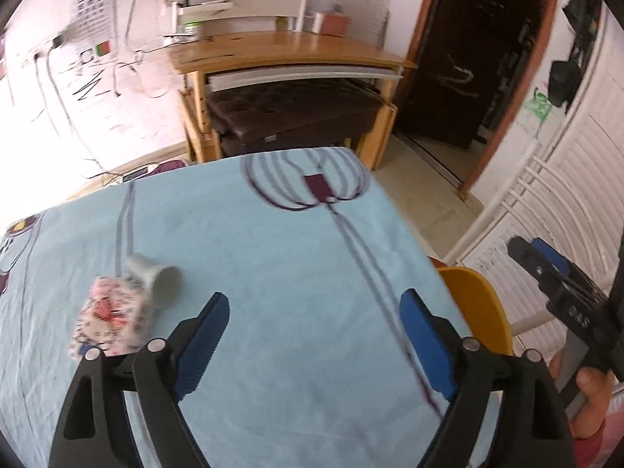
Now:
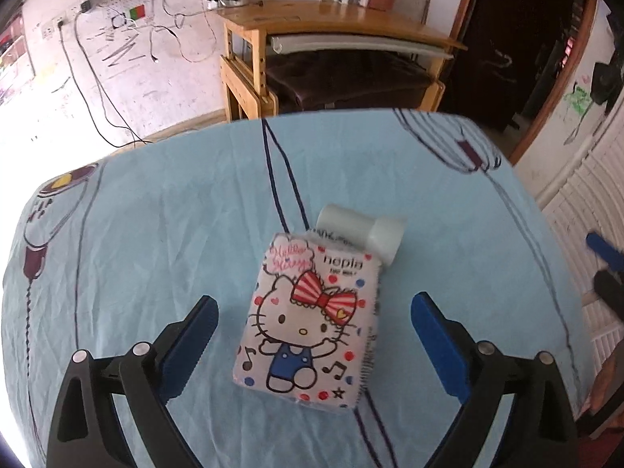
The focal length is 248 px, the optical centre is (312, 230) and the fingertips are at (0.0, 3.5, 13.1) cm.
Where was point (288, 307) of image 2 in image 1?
[91, 318]
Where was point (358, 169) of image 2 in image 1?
[177, 221]
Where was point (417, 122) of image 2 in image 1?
[264, 164]
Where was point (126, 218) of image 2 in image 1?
[47, 259]
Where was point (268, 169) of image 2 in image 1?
[119, 225]
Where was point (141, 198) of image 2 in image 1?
[56, 244]
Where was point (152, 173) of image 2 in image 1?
[65, 227]
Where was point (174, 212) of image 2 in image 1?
[69, 256]
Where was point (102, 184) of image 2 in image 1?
[40, 232]
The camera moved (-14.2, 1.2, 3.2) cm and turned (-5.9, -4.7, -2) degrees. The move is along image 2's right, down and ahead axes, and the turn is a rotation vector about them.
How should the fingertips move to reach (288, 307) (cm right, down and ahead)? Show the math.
Same point in image 1: (91, 318)
Lens distortion: too large to triangulate
Depth by eye ≈ 10.3 cm
Right of the camera = (x − centre x) × depth ÷ focal length = (288 − 312) × 10.3 ÷ 248 = -1.0 cm
Down from the camera = (y − centre y) × depth ÷ focal length = (307 − 230) × 10.3 ÷ 248 = 3.2 cm
Offset = (right, down, depth) − fingertips = (-1.0, 3.2, 10.3) − (0.0, 3.5, 13.1) = (-1.0, -0.3, -2.8) cm
Is that point where the fingertips would close? maybe
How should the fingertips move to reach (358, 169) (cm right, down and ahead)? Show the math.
Same point in image 1: (177, 221)
Lens distortion: too large to triangulate
Depth by eye ≈ 18.0 cm
Right of the camera ≈ 3.5 cm
Down from the camera ≈ -4.6 cm
Offset = (right, down, depth) − fingertips = (3.5, -4.6, 18.0) − (0.0, 3.5, 13.1) = (3.5, -8.1, 4.9) cm
Is that point where the fingertips would close? no
